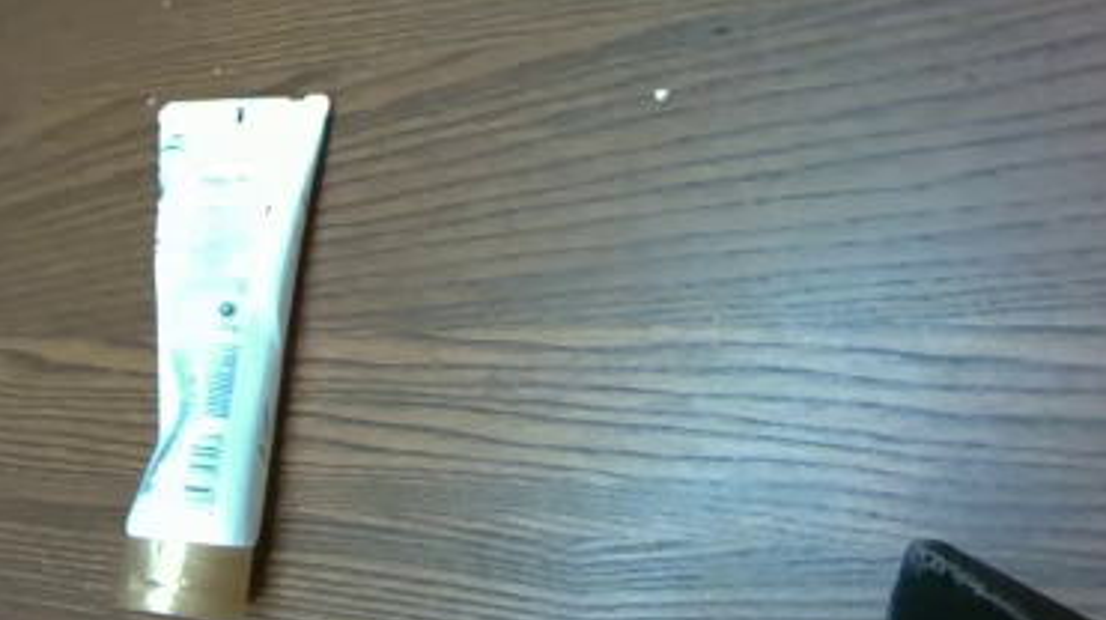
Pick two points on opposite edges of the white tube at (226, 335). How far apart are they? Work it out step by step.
True span: about 21.2 cm
Edges: (205, 614), (244, 103)
Apparent span = sqrt((244 - 205)^2 + (614 - 103)^2) = 512 px
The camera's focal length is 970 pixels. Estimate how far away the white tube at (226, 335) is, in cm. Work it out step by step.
Distance from the camera = focal length * true span / apparent span = 970 * 21.2 / 512 = 40.2 cm
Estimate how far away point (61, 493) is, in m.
0.42
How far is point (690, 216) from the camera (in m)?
0.35
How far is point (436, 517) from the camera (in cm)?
35.5
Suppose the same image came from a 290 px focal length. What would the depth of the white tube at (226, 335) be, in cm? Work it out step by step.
Distance from the camera = focal length * true span / apparent span = 290 * 21.2 / 512 = 12.0 cm
